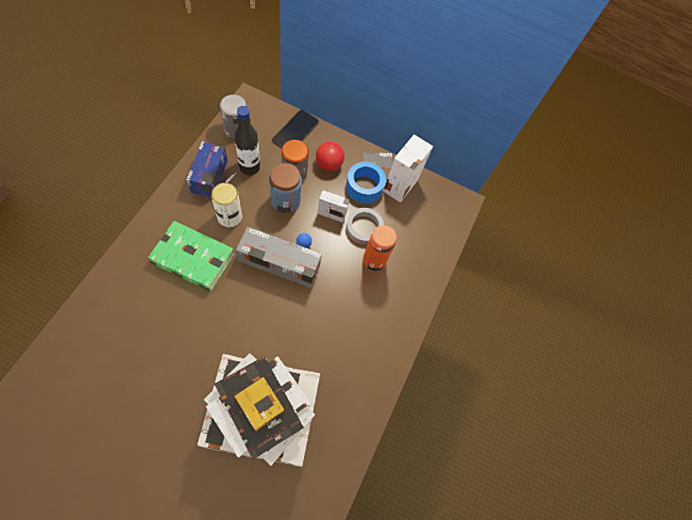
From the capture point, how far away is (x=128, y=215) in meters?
2.260

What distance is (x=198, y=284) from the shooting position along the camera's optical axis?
46.73 inches

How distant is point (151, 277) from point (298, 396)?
50.5 cm

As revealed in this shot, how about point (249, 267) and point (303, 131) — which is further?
point (303, 131)

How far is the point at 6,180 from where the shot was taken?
2.261 metres

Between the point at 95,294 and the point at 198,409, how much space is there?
39.0 centimetres

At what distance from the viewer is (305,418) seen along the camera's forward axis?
0.993 metres

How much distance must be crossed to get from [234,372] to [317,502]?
0.344 m

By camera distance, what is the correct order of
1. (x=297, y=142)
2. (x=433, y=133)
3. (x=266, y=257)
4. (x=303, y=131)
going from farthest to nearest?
(x=433, y=133) → (x=303, y=131) → (x=297, y=142) → (x=266, y=257)

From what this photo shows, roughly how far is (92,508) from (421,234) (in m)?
1.017

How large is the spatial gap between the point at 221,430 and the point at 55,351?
18.51 inches

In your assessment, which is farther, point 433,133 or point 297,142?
point 433,133

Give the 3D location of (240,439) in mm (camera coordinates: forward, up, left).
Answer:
(950, -362, 214)

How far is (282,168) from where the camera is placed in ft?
4.025

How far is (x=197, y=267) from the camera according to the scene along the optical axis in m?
1.189

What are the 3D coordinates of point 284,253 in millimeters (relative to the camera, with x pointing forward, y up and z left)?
(1189, 15, 155)

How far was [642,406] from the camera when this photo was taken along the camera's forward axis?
216.6 centimetres

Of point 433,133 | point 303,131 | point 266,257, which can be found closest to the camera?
point 266,257

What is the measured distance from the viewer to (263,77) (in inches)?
106.61

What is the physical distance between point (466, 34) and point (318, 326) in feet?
2.902

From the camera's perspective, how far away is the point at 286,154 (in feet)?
4.150

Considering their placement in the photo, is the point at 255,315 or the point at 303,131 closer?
the point at 255,315

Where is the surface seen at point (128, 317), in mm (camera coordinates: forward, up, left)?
(1148, -140, 531)
